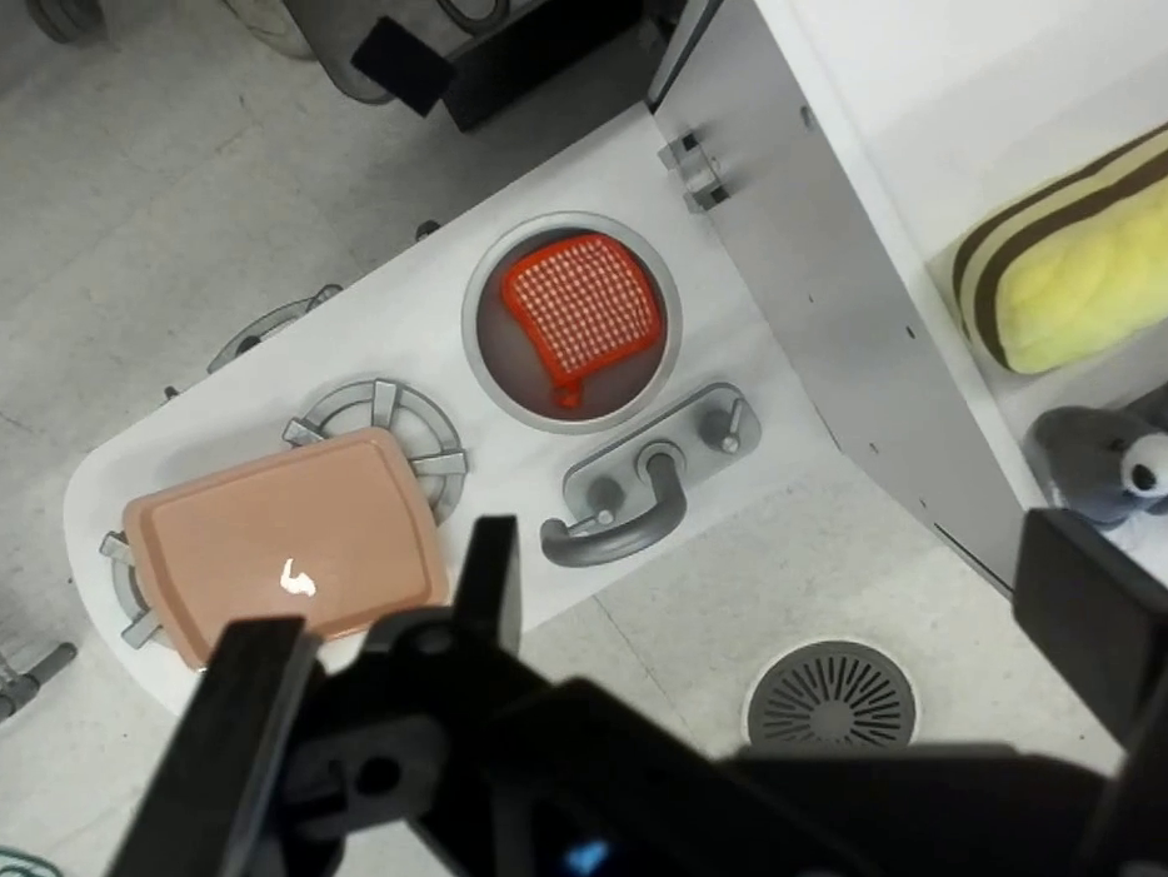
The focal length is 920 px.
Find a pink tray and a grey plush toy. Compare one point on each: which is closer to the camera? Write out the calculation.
Pink tray: at (297, 538), depth ≈ 68.7 cm
Grey plush toy: at (1158, 452), depth ≈ 27.6 cm
Comparison: 27.6 < 68.7
Closer to the camera: grey plush toy
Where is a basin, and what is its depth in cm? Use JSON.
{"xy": [492, 362], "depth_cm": 69.1}
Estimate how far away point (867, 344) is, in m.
0.407
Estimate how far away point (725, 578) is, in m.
1.219
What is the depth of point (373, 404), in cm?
68.1
